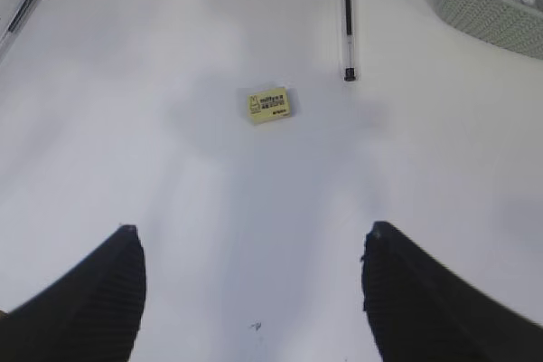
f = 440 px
> Tell me the horizontal and vertical moves to align the end effector with the green basket at (472, 2).
right by 5.8 in / up by 1.4 in
> Along the gripper's forward direction, how far do the fingertips have left to the eraser at (268, 105)?
8.7 in
> side-to-side offset of the eraser at (268, 105) from fingertips
right by 0.7 in
